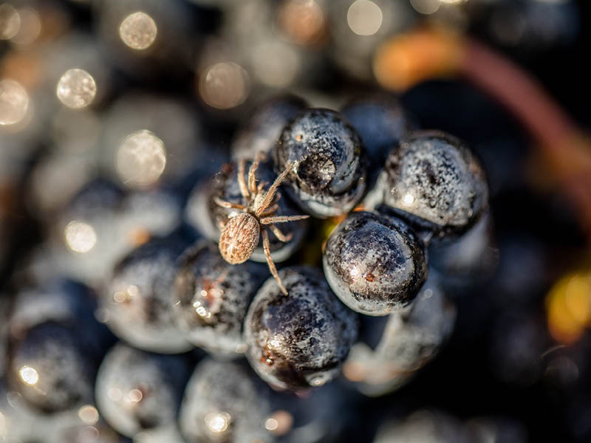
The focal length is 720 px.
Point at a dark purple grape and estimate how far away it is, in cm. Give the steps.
Pixel: (298, 330)
Opposite edges: (295, 389), (302, 266)
Span in the image = √((302 - 295)² + (389 - 266)²) = 123 px
Actual span ≈ 1.4 cm
Distance from the camera = focal length × actual span / span in the image = 720 × 1.4 / 123 = 8.2 cm
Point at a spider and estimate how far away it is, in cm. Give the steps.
Pixel: (253, 218)
Opposite edges: (246, 260), (262, 153)
Span in the image = √((262 - 246)² + (260 - 153)²) = 108 px
Actual span ≈ 1.2 cm
Distance from the camera = focal length × actual span / span in the image = 720 × 1.2 / 108 = 8.0 cm
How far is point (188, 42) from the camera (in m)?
0.118
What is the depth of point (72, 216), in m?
0.106
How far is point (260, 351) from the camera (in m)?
0.080
